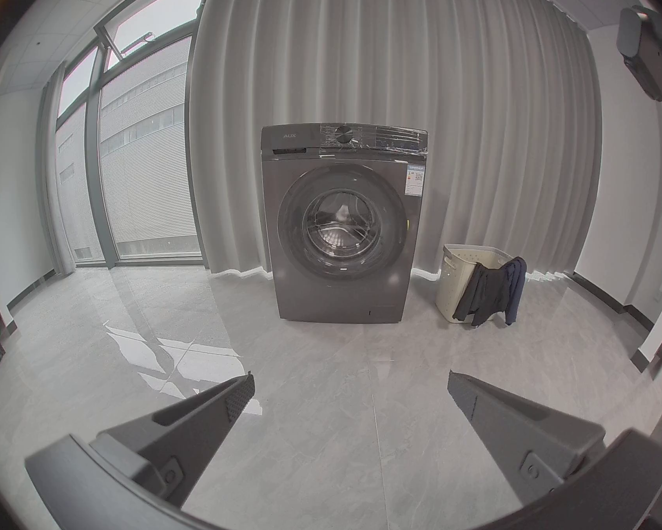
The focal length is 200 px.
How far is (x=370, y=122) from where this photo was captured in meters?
1.063

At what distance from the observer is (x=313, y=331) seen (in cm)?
94.2

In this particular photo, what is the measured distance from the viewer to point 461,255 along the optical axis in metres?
1.022

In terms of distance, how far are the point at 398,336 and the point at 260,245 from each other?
1.066m

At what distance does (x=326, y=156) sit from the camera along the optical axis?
0.671 m

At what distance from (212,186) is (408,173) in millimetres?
1241

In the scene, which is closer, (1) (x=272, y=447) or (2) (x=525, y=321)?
(1) (x=272, y=447)

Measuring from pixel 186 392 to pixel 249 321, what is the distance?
460 millimetres

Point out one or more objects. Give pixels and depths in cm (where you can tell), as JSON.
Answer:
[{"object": "machine", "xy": [343, 226], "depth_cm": 79.8}, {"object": "window", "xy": [140, 156]}]

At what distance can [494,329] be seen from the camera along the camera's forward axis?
2.844ft

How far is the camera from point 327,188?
2.389ft

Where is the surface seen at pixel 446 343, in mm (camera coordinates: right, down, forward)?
(529, 364, 816)

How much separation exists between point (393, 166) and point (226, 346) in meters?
1.012

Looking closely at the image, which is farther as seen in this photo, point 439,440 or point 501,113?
point 501,113

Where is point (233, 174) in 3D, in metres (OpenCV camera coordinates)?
(-0.635, -0.585, 1.200)

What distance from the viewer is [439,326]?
933 millimetres

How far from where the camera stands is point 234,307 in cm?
111.0

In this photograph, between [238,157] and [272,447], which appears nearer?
[272,447]
